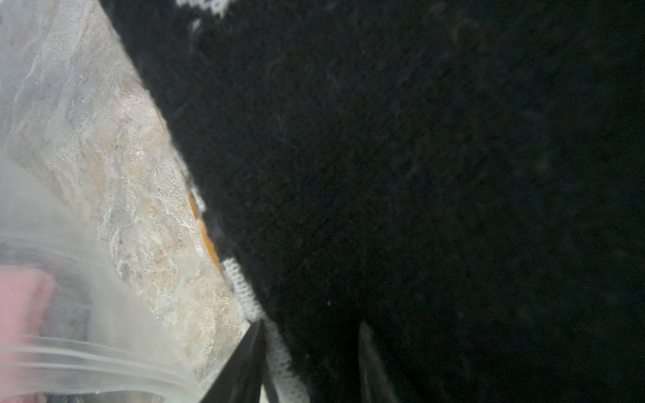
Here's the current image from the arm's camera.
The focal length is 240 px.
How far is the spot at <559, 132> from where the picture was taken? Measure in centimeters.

7.8

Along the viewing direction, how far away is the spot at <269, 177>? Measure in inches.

3.5

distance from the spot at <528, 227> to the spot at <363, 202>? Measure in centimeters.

5.2

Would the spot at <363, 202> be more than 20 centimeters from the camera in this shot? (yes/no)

no

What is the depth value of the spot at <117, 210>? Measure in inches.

9.9

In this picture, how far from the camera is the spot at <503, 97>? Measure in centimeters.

8.1

